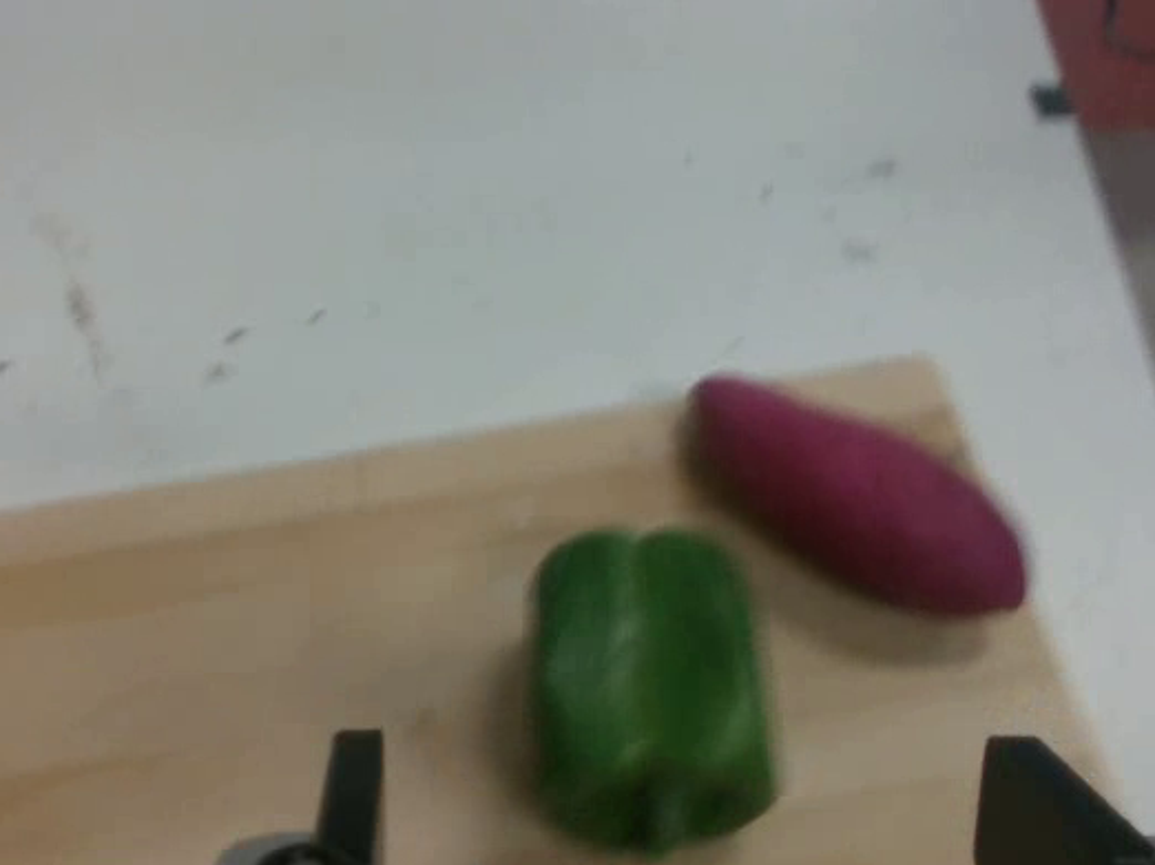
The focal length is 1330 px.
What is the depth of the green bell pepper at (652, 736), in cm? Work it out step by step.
Physical size: about 8.5 cm
Edges: (630, 532), (665, 851)
Apparent size = sqrt((665 - 630)^2 + (851 - 532)^2) = 321 px
Distance from the camera = focal length * physical size / apparent size = 1330 * 8.5 / 321 = 35.2 cm
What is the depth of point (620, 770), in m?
0.337
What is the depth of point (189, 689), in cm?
41.0
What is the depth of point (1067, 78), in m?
0.506
